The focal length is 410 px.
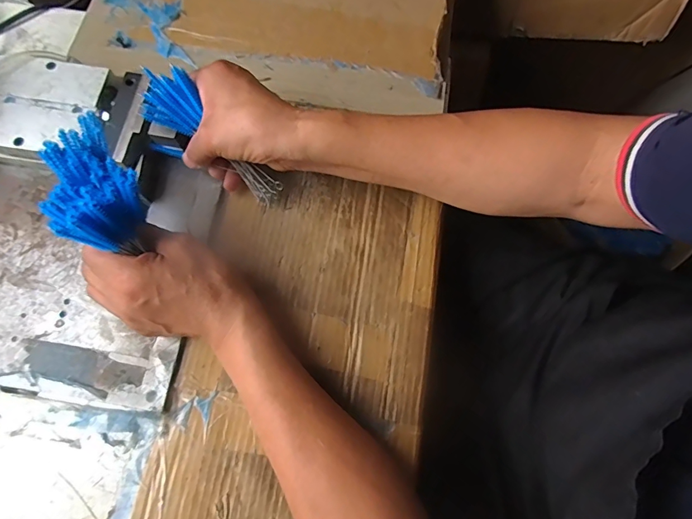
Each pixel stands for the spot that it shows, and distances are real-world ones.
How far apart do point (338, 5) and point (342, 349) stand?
384 millimetres

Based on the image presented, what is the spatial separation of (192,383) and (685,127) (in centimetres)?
40.6

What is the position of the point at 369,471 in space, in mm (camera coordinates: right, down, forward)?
(16, 149, 286)

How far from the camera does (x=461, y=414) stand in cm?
43.5

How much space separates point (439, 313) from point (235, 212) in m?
0.244

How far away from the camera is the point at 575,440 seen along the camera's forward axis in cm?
28.0

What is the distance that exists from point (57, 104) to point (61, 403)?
26.9 cm

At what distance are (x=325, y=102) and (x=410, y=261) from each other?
0.191 m

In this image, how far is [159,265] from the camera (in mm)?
294

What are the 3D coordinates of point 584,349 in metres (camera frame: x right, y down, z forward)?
(0.203, 0.076, 0.352)

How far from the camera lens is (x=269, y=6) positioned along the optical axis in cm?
47.3

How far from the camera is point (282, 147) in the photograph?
0.315m

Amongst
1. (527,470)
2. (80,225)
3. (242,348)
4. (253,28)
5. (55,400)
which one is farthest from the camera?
(253,28)

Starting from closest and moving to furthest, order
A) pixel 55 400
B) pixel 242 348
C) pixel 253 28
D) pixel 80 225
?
pixel 80 225 → pixel 242 348 → pixel 55 400 → pixel 253 28

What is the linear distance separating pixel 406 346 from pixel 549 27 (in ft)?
1.834

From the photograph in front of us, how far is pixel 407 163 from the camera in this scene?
32.4 centimetres

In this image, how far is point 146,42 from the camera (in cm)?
44.7

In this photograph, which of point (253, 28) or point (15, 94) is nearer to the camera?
point (15, 94)

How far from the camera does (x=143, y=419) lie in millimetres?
342

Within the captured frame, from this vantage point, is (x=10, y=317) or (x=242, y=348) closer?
(x=242, y=348)

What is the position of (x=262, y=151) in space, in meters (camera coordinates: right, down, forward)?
(-0.065, -0.084, 0.317)

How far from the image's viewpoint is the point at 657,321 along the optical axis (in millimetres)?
300

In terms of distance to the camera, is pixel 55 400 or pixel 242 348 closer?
pixel 242 348
